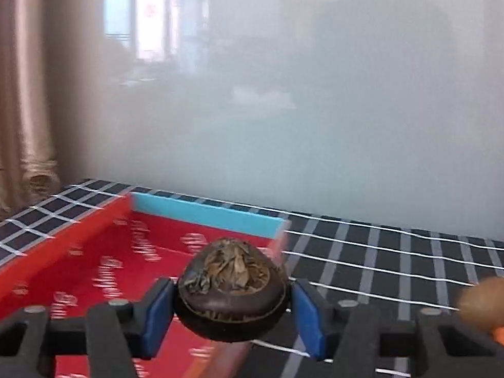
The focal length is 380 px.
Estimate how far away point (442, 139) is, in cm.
43.3
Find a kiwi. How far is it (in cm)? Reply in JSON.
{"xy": [490, 302], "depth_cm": 24.5}
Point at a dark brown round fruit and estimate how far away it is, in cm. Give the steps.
Location: (231, 294)
Edge pixels: (188, 263), (274, 326)
Apparent size = √((274 - 188)² + (326 - 263)²) = 107 px
Real size ≈ 3.7 cm
Distance = focal length · real size / apparent size = 380 · 3.7 / 107 = 13.1 cm
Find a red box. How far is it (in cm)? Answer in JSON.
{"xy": [99, 258], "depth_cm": 35.0}
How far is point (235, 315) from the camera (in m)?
0.120
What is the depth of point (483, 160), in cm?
41.8
